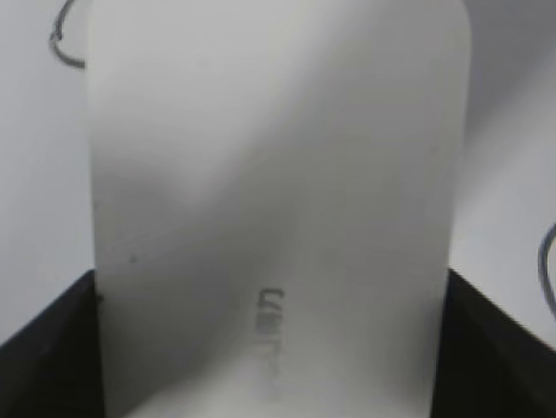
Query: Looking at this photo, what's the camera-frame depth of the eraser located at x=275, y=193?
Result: about 105 millimeters
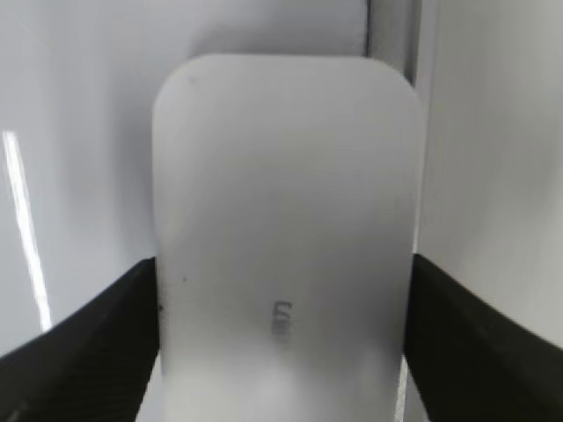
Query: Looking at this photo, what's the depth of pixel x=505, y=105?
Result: about 123 millimeters
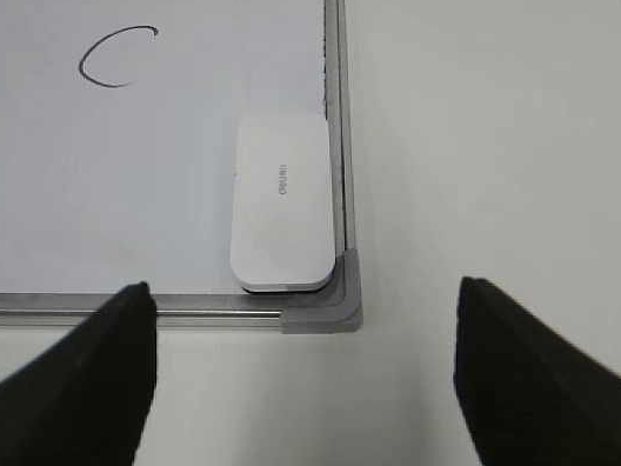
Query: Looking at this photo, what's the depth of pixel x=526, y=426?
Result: about 89 millimeters
